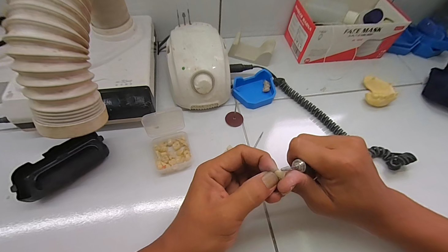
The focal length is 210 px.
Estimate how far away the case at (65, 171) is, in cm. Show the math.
Edge pixels: (11, 192), (103, 137)
True size ≈ 14.9 cm
Apparent size = √((103 − 11)² + (192 − 137)²) = 107 px
Depth = focal length × true size ÷ apparent size = 210 × 14.9 ÷ 107 = 29.2 cm
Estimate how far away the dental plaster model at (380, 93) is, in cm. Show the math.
Edge pixels: (365, 94), (397, 94)
True size ≈ 6.2 cm
Apparent size = 397 − 365 = 32 px
Depth = focal length × true size ÷ apparent size = 210 × 6.2 ÷ 32 = 40.7 cm
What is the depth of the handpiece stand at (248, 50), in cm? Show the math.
Edge pixels: (231, 44), (272, 54)
True size ≈ 8.8 cm
Apparent size = √((272 − 231)² + (54 − 44)²) = 42 px
Depth = focal length × true size ÷ apparent size = 210 × 8.8 ÷ 42 = 44.0 cm
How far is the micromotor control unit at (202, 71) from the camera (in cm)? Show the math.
Edge pixels: (198, 22), (198, 109)
True size ≈ 15.3 cm
Apparent size = 109 − 22 = 87 px
Depth = focal length × true size ÷ apparent size = 210 × 15.3 ÷ 87 = 36.9 cm
